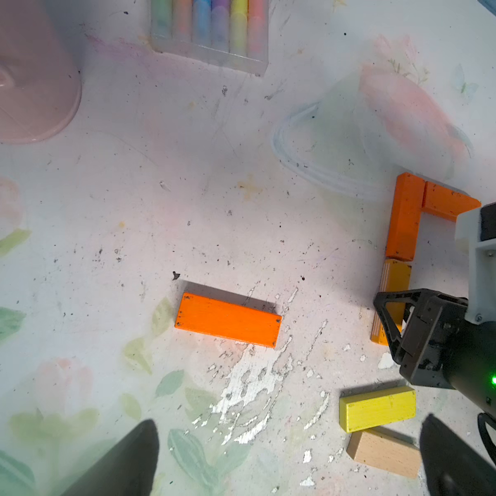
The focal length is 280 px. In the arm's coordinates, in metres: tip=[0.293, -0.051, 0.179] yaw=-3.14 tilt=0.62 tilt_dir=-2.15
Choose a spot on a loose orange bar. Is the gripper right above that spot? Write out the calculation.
Loose orange bar: pixel (228, 320)
Going straight down, the gripper lands at: (222, 334)
Offset right in the image ≈ 0.005 m
Offset up in the image ≈ 0.010 m
Image right, in the arm's axes = (cos(yaw), sin(yaw)) = (cos(-3.14), sin(-3.14)) = (-1.000, -0.002)
Image up, in the arm's axes = (-sin(yaw), cos(yaw)) = (0.002, -1.000)
Move = offset right × image right + offset up × image up = 0.005 × (-1.000, -0.002) + 0.010 × (0.002, -1.000) = (-0.005, -0.010) m
Target = tip + move = (0.293, -0.051) + (-0.005, -0.010) = (0.288, -0.061) m
Length of the move = √((-0.005)² + (-0.010)²) = 0.011 m
Lined up (within 0.02 m)? 0.011 < 0.02, so yes
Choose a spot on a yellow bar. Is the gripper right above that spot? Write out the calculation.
Yellow bar: pixel (377, 408)
Going straight down, the gripper lands at: (222, 334)
Offset right in the image ≈ 0.159 m
Offset up in the image ≈ -0.083 m
Image right, in the arm's axes = (cos(yaw), sin(yaw)) = (cos(-3.14), sin(-3.14)) = (-1.000, -0.002)
Image up, in the arm's axes = (-sin(yaw), cos(yaw)) = (0.002, -1.000)
Move = offset right × image right + offset up × image up = 0.159 × (-1.000, -0.002) + (-0.083) × (0.002, -1.000) = (-0.159, 0.083) m
Target = tip + move = (0.293, -0.051) + (-0.159, 0.083) = (0.134, 0.032) m
Length of the move = √((-0.159)² + 0.083²) = 0.179 m
Lined up (within 0.02 m)? 0.179 ≥ 0.02, so no
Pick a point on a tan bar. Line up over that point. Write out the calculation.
Tan bar: pixel (383, 452)
Going straight down, the gripper lands at: (222, 334)
Offset right in the image ≈ 0.168 m
Offset up in the image ≈ -0.128 m
Image right, in the arm's axes = (cos(yaw), sin(yaw)) = (cos(-3.14), sin(-3.14)) = (-1.000, -0.002)
Image up, in the arm's axes = (-sin(yaw), cos(yaw)) = (0.002, -1.000)
Move = offset right × image right + offset up × image up = 0.168 × (-1.000, -0.002) + (-0.128) × (0.002, -1.000) = (-0.168, 0.128) m
Target = tip + move = (0.293, -0.051) + (-0.168, 0.128) = (0.125, 0.077) m
Length of the move = √((-0.168)² + 0.128²) = 0.211 m
Lined up already (within 0.02 m)? 0.211 ≥ 0.02, so no
